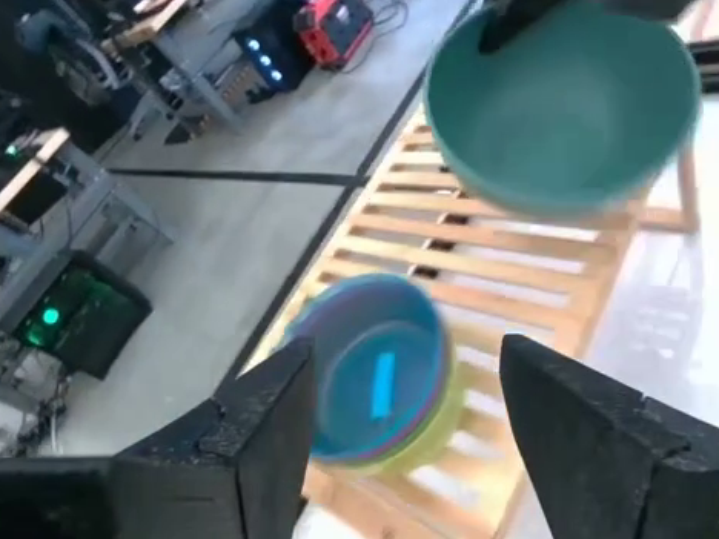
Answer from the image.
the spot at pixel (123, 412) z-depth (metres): 2.20
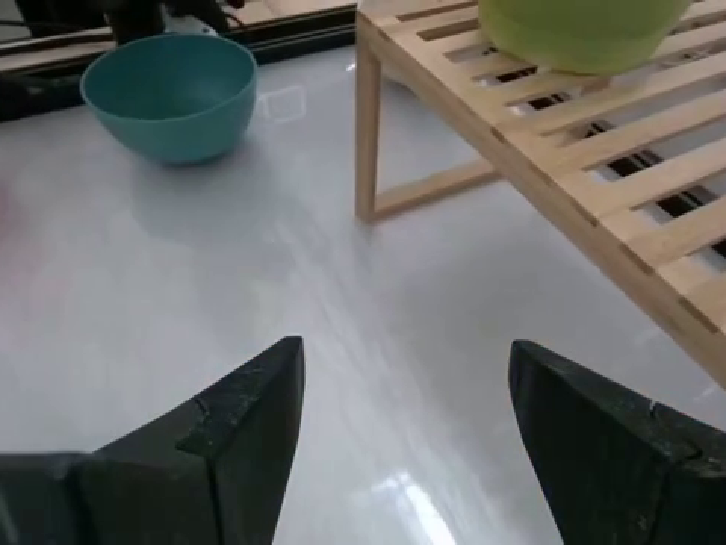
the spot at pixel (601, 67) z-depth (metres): 0.25
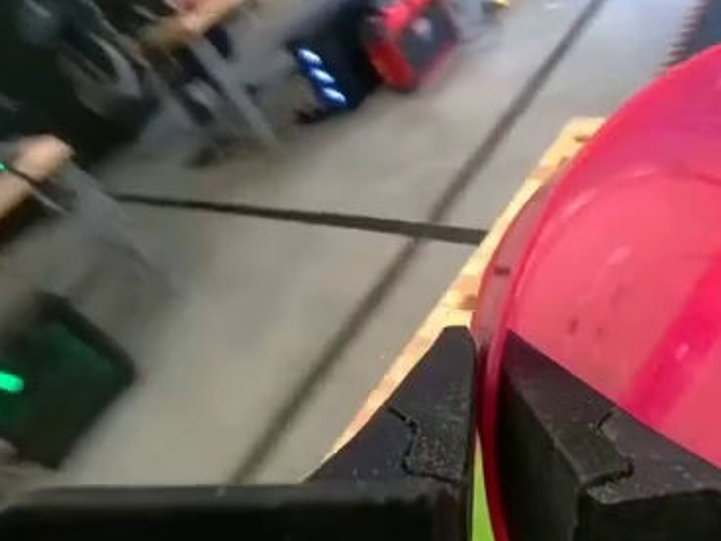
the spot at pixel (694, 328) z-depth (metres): 0.13
